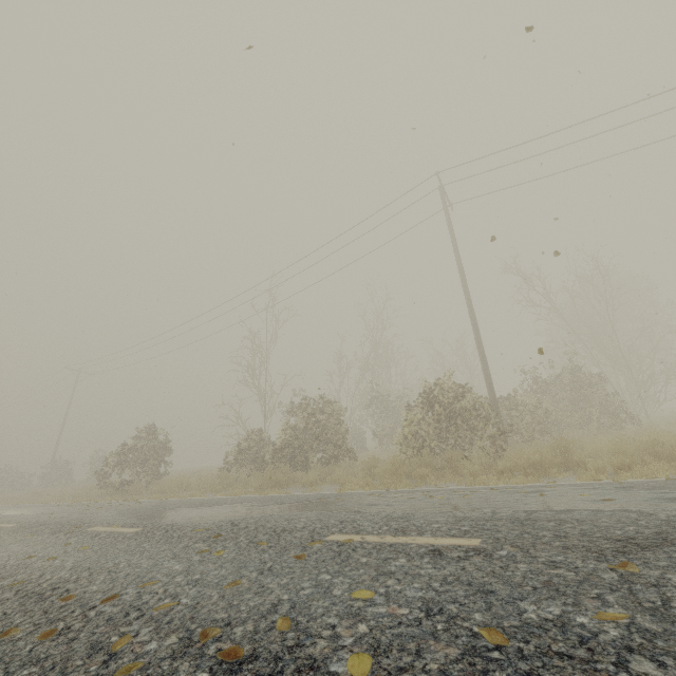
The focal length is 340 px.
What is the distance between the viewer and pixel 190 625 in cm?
203

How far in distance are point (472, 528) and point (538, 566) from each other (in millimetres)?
1028

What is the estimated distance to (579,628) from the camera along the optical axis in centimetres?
153

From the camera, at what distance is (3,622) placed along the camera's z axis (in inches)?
97.0

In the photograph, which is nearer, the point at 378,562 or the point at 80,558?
the point at 378,562

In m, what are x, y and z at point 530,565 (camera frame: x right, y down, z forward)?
(1.27, 1.50, 2.22)

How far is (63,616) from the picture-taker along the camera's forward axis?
2.42 m

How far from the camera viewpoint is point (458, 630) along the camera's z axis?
1.63 metres

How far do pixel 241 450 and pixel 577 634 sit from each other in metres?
14.9

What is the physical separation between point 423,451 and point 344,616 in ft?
26.2

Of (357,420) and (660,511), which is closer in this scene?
(660,511)

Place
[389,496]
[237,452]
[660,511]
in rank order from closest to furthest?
[660,511]
[389,496]
[237,452]

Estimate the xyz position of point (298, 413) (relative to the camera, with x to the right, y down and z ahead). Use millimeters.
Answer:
(-1767, 3369, 15078)

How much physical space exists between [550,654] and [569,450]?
25.6 feet

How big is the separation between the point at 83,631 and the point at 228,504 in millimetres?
5206

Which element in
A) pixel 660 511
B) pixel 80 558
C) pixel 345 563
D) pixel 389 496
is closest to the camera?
pixel 345 563

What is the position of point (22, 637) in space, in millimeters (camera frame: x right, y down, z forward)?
(-2050, 1947, 2197)

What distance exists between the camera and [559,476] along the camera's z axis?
675 centimetres

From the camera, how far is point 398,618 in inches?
71.1

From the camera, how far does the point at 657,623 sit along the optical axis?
4.90ft

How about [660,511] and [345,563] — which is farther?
[660,511]

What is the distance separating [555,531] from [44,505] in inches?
696

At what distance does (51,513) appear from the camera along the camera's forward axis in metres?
9.02
